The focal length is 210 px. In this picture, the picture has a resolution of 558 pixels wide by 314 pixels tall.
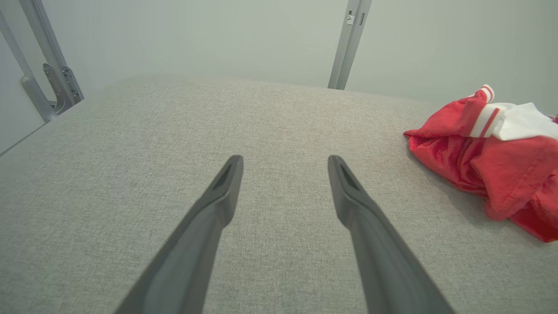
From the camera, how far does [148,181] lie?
216 mm

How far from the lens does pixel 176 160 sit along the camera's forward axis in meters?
0.240

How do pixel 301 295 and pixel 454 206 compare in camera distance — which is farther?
pixel 454 206

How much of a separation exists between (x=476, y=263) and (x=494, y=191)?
0.072 meters

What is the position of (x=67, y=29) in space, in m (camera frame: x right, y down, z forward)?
(-0.640, -0.369, 0.606)

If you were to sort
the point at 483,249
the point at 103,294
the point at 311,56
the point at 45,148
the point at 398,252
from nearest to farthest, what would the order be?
the point at 398,252 < the point at 103,294 < the point at 483,249 < the point at 45,148 < the point at 311,56

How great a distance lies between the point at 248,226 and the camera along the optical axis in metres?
0.194

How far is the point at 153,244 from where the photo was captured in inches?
6.84

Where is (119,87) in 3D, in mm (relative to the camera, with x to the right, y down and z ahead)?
(-270, -108, 354)

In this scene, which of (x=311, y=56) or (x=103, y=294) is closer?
(x=103, y=294)

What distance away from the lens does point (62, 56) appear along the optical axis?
0.656 m

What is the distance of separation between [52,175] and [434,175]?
43.6 cm

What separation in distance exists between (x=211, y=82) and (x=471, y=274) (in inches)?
17.54

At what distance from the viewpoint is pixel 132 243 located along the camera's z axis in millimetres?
172

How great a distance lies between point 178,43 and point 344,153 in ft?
2.084

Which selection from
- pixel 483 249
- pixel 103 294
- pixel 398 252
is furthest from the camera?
pixel 483 249

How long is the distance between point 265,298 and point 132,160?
7.77 inches

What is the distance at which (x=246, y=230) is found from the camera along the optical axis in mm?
191

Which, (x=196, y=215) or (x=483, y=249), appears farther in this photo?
(x=483, y=249)

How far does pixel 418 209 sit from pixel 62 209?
349 millimetres

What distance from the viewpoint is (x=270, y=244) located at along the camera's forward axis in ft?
0.605

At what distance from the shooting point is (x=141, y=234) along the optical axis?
17.8cm

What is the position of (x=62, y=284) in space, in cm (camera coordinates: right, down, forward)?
(-15.9, 9.8, 14.6)
